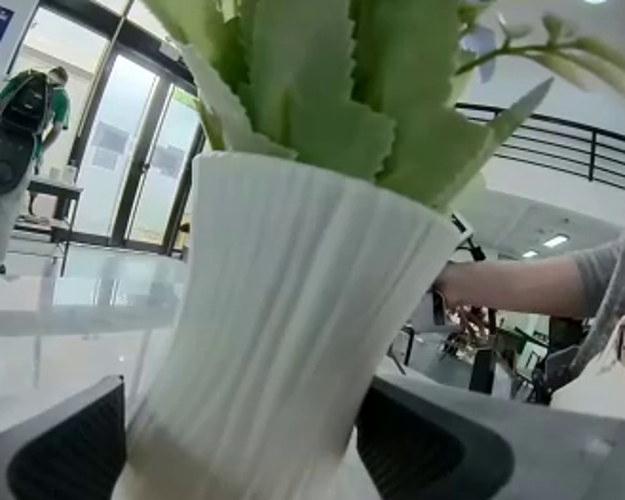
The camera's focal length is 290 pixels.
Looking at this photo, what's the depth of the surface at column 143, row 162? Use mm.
Roughly 3017 millimetres.
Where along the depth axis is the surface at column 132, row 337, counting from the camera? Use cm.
The depth is 35.8 centimetres.
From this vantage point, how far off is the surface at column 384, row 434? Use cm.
About 10.2 centimetres.
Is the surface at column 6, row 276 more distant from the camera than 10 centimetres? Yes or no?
yes
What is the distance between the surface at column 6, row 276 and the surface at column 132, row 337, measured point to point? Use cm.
roughly 26.0 centimetres
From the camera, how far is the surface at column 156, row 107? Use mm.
About 2934 millimetres from the camera.
